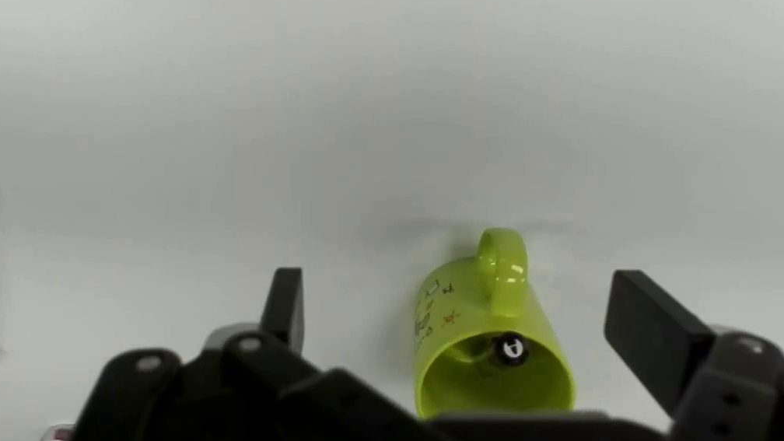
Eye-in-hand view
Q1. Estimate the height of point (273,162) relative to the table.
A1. 0.0 cm.

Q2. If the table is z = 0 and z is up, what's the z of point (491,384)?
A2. 4.3 cm.

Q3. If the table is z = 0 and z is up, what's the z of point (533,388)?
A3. 6.9 cm.

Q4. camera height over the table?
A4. 35.3 cm.

